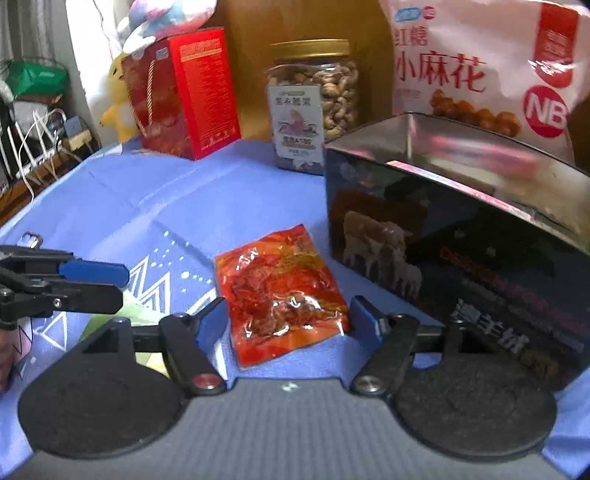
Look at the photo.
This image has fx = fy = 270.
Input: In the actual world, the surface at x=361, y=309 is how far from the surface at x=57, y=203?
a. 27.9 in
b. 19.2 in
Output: b
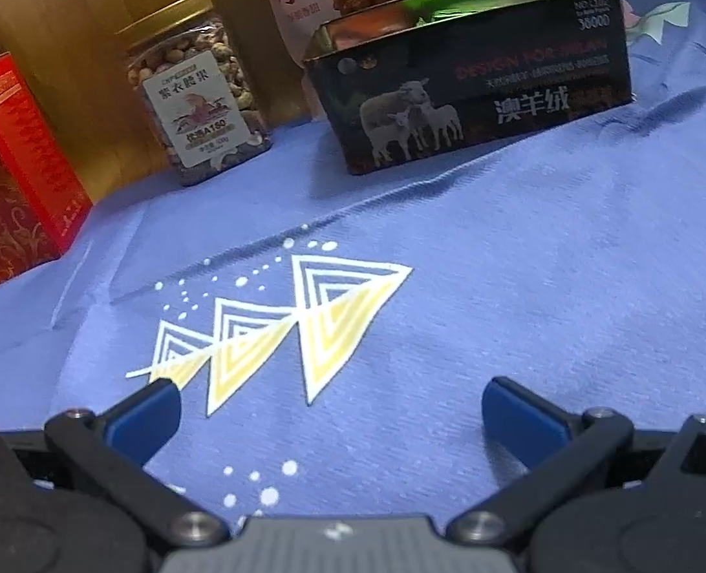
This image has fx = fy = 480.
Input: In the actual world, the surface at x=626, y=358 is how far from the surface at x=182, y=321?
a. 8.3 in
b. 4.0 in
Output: a
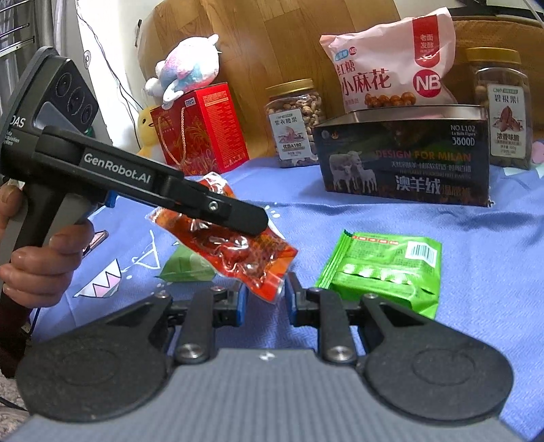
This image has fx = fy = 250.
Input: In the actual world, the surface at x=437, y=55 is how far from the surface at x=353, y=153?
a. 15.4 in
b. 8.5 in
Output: b
